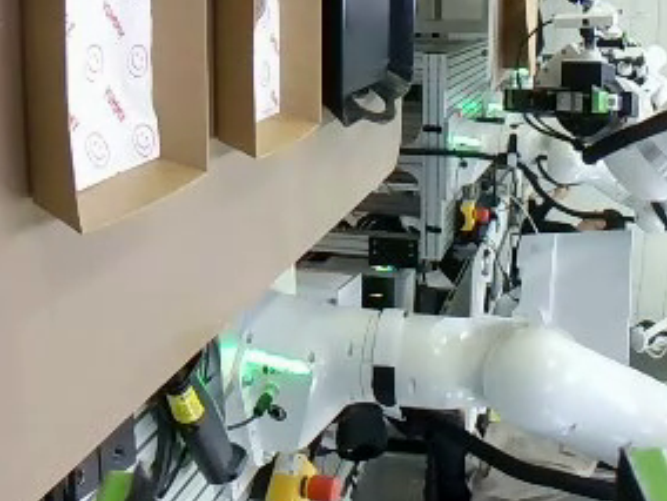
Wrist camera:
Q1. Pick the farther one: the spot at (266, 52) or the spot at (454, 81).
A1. spot at (454, 81)

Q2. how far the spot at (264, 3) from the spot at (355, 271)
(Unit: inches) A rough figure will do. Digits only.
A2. 78

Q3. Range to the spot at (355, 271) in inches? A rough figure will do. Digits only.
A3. 100

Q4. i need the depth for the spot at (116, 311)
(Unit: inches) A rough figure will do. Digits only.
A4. 18

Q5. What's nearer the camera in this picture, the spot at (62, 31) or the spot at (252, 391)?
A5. spot at (62, 31)

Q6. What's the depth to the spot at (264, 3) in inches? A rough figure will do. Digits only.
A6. 22

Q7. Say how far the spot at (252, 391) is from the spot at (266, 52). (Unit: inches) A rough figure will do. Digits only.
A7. 19

